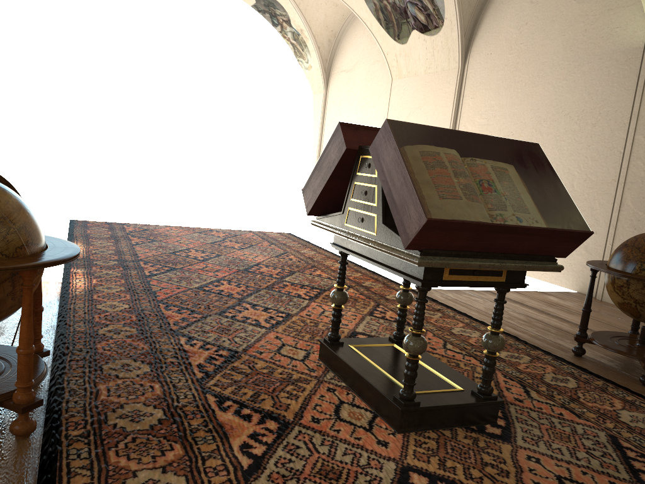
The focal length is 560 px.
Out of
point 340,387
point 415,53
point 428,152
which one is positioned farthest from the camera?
point 415,53

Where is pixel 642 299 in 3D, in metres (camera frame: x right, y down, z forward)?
(2.98, 0.43, 5.20)

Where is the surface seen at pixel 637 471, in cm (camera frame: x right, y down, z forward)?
(194, 134, 343)

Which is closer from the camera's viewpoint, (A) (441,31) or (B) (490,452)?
(B) (490,452)

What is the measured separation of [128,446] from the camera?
9.97 feet

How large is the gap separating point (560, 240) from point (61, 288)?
4.97 m

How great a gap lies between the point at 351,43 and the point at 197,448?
56.2ft

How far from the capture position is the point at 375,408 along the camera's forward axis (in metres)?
3.83

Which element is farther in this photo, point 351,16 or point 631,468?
point 351,16

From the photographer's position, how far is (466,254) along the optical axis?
3.33 meters

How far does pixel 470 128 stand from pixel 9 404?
11.3 metres

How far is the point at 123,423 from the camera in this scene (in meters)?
3.28

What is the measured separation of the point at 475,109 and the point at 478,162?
9.49m

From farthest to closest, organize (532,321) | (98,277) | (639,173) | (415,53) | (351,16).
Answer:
(351,16) → (415,53) → (639,173) → (532,321) → (98,277)

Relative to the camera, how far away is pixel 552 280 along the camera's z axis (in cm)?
1014

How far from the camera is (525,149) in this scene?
3830 millimetres

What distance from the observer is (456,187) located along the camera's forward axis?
129 inches

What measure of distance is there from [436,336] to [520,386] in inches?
49.9

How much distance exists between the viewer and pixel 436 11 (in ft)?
41.5

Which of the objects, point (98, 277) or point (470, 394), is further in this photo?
point (98, 277)

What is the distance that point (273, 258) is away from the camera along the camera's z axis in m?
9.24

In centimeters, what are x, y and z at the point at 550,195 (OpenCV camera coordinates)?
(147, -37, 359)

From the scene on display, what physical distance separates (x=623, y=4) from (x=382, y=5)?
6.60 metres
